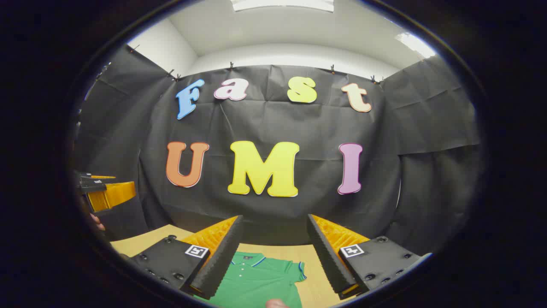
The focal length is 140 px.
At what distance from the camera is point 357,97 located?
76.4 centimetres

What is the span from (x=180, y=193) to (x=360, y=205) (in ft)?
3.370

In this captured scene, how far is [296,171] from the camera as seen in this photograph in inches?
26.45

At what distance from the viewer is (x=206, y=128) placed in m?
0.720

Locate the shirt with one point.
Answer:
(256, 278)

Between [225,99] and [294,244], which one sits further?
[225,99]

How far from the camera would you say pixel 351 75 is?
82.4 centimetres

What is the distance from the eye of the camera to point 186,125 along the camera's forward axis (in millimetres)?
720

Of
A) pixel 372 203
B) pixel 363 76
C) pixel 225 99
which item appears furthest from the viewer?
pixel 363 76

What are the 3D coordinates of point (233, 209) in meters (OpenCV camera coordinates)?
(-0.207, 0.299, 0.630)

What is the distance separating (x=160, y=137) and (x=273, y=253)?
1.056m

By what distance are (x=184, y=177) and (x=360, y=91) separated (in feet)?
4.495

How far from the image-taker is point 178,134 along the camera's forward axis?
704mm

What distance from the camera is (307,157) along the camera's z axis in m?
0.686

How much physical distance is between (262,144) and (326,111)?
0.459 metres

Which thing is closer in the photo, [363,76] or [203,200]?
[203,200]

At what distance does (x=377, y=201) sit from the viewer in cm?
60.8

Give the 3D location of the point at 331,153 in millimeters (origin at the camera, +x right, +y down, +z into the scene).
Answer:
(307, -23, 683)
